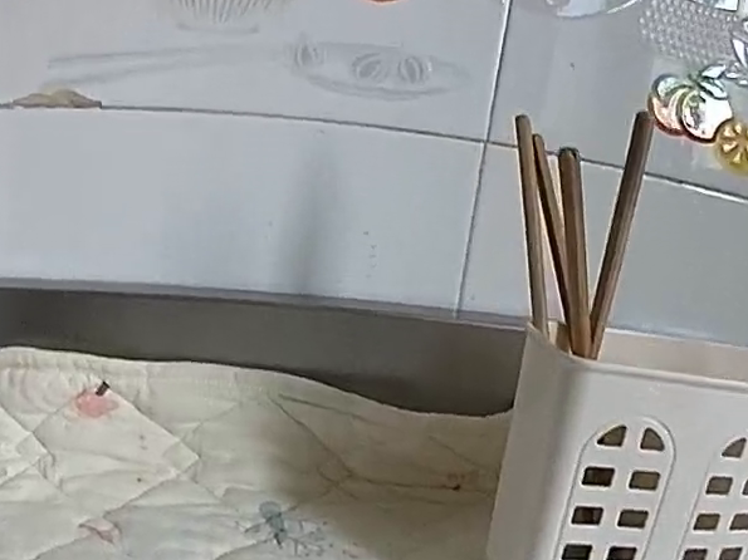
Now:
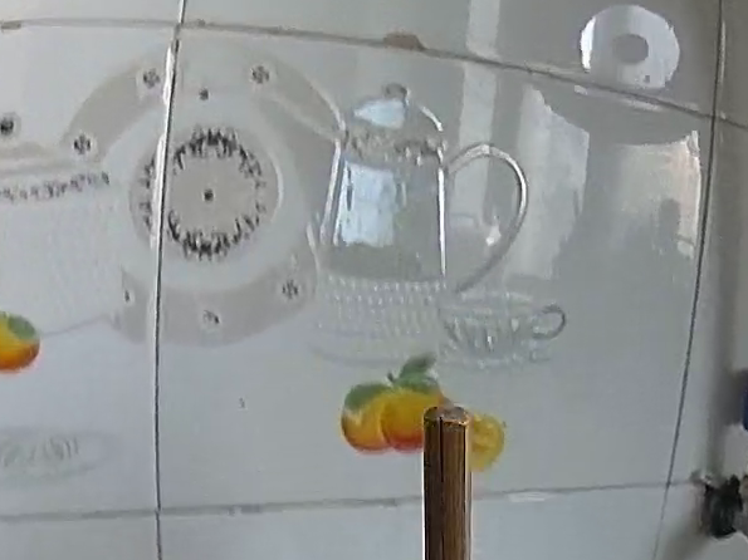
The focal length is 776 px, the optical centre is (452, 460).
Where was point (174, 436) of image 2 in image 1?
[512, 80]
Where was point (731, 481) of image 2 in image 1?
out of view
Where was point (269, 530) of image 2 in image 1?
hidden
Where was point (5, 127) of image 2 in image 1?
out of view
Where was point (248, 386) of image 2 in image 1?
[579, 54]
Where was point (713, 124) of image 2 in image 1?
out of view
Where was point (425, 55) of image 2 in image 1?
out of view
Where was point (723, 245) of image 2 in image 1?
out of view
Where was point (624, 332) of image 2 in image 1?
out of view
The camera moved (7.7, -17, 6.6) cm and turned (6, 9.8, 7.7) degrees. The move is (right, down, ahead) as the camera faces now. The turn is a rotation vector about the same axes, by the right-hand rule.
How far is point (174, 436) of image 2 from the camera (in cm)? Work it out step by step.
Same point in image 1: (512, 80)
Lens distortion: too large to triangulate
Depth ≈ 38.4 cm
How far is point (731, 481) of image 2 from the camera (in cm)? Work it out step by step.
Same point in image 1: out of view, so can't triangulate
Depth ≈ 53.6 cm
